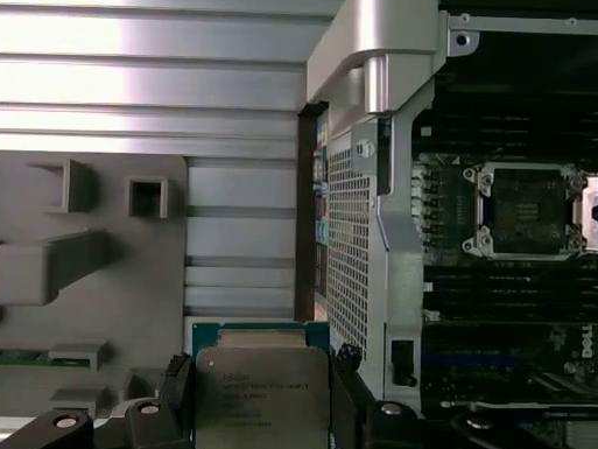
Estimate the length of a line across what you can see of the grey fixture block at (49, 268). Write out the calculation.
Actual size ≈ 2.9 cm
Edge pixels: (45, 241), (54, 298)
Size in the image = √((54 − 45)² + (298 − 241)²) = 58 px
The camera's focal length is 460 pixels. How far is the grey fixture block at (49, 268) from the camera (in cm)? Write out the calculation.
Distance = focal length × actual size ÷ size in the image = 460 × 2.9 ÷ 58 = 23.0 cm
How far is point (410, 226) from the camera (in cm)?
21.1
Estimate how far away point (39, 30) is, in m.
0.370
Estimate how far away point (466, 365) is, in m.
0.338
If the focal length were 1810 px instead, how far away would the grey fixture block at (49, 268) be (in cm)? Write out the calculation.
Distance = focal length × actual size ÷ size in the image = 1810 × 2.9 ÷ 58 = 90.5 cm
